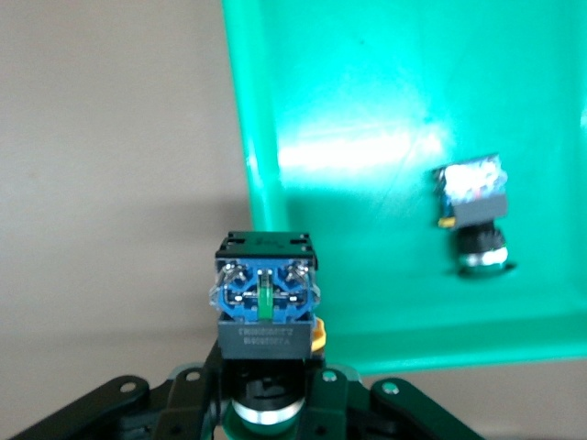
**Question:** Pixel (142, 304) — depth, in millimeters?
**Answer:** ~275 millimeters.

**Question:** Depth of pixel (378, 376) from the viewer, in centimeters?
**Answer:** ~26.6 centimeters.

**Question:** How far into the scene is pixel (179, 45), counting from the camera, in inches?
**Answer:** ~9.8 inches.

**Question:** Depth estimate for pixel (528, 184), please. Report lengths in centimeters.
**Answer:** ~24.4 centimeters.

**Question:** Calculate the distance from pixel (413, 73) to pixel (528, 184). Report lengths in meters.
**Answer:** ~0.111 meters.

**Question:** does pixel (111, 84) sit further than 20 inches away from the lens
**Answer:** No.

